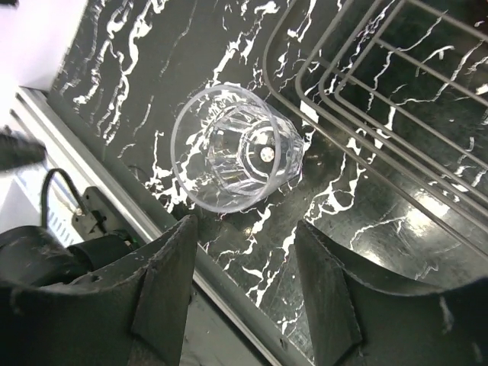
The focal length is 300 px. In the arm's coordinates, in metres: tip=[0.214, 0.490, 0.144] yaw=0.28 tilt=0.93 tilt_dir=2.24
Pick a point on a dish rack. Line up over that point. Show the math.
Dish rack: pixel (407, 159)
Where the gripper would land: (312, 203)
Offset right in the picture ≈ 0.075 m
Offset up in the picture ≈ 0.036 m
Picture right, in the arm's axes = (cos(yaw), sin(yaw)) = (cos(0.28), sin(0.28)) = (0.961, 0.276)
Picture up, in the arm's axes = (-sin(yaw), cos(yaw)) = (-0.276, 0.961)
Move = offset right · picture right + offset up · picture up = 0.075 · (0.961, 0.276) + 0.036 · (-0.276, 0.961) = (0.062, 0.055) m
Target = tip + move = (0.214, 0.490) + (0.062, 0.055) = (0.276, 0.545) m
Length of the move = √(0.062² + 0.055²) = 0.083 m
Lined up before moving (within 0.02 m)? 0.083 ≥ 0.02, so no
